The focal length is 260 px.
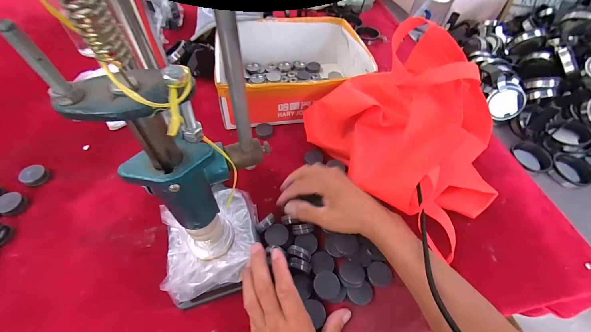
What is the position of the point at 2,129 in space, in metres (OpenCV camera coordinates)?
(-0.496, -0.062, 0.435)

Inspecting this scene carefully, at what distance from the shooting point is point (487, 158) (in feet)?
1.584

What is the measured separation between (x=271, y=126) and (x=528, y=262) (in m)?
0.461

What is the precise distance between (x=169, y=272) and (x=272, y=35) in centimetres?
52.2

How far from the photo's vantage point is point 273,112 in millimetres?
490

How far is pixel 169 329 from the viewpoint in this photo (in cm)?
30.9

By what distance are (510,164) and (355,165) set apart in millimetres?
315

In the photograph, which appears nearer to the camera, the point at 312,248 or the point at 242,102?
the point at 242,102

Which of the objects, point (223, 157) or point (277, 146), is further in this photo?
point (277, 146)

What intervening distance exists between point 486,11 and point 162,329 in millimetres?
1062

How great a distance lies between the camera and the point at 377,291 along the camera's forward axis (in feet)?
1.150

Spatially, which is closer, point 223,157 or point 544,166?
point 223,157

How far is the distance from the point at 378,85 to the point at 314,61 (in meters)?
0.274

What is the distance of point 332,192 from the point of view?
34.3 cm

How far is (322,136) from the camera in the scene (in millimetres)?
455

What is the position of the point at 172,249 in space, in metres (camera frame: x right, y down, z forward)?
(-0.160, 0.108, 0.334)

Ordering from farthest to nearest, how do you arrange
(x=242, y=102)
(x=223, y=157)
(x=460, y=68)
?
(x=460, y=68)
(x=223, y=157)
(x=242, y=102)

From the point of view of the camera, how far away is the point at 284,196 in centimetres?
37.3

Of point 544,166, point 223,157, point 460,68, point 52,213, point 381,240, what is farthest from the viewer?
point 544,166

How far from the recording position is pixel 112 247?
1.163ft

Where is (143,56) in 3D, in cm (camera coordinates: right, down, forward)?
(-13.6, -9.9, 23.1)

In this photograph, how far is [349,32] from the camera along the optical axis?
0.543 metres

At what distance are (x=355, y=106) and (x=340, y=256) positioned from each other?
22.8 centimetres
